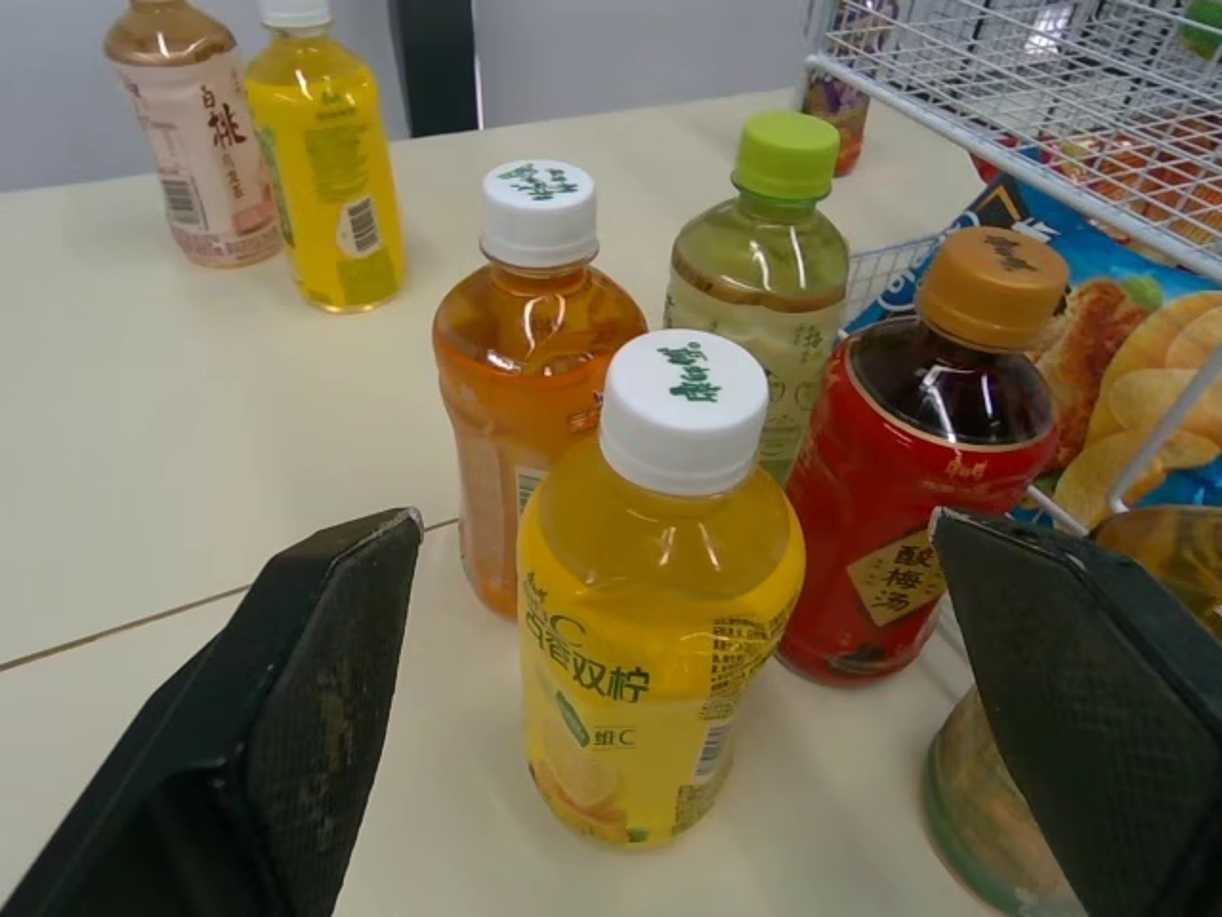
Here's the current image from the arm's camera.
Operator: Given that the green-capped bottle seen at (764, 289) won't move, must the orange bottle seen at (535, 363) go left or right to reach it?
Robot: right
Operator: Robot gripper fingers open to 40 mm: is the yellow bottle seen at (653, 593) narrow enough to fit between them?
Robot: Nope.
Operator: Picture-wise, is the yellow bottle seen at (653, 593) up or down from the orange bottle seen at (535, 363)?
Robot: down
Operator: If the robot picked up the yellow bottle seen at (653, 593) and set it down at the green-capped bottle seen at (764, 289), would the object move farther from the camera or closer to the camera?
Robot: farther
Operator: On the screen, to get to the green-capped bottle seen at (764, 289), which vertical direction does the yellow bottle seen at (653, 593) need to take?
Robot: up
